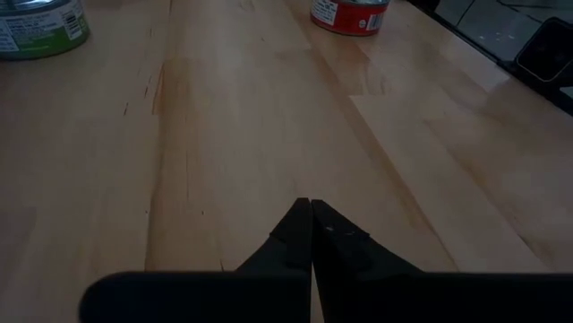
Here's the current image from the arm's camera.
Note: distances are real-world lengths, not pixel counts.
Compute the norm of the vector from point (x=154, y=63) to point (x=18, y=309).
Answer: Approximately 17.8 cm
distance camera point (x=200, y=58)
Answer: Approximately 23.6 cm
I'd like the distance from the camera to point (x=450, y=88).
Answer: Approximately 25.5 cm
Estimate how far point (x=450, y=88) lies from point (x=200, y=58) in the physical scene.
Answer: Approximately 21.7 cm
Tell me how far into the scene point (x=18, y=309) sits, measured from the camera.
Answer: Approximately 10.2 cm
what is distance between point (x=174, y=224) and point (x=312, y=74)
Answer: Approximately 16.4 cm
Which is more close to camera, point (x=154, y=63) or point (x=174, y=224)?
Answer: Point (x=174, y=224)
